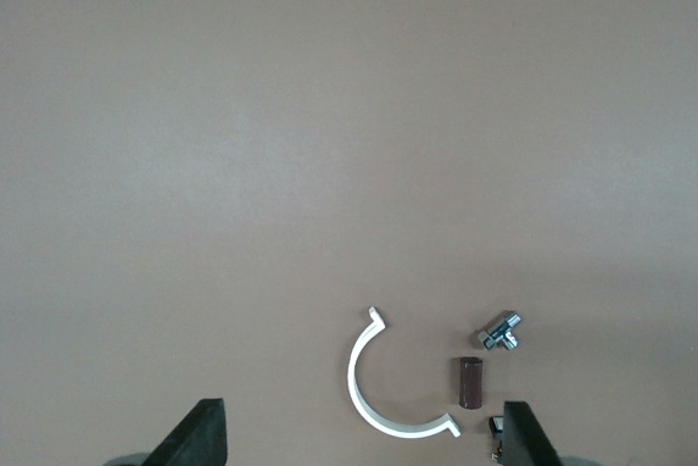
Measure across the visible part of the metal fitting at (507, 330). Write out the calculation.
Actual size ≈ 5.6 cm
Edge pixels: (487, 348), (520, 320)
Size in the image = √((520 − 487)² + (348 − 320)²) = 43 px
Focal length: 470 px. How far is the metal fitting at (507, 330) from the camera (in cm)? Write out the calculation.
Depth = focal length × actual size ÷ size in the image = 470 × 5.6 ÷ 43 = 61.2 cm
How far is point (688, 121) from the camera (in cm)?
60.7
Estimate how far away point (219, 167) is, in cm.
59.4
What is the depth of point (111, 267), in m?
0.60
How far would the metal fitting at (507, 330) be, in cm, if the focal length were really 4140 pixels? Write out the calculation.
Depth = focal length × actual size ÷ size in the image = 4140 × 5.6 ÷ 43 = 539.2 cm
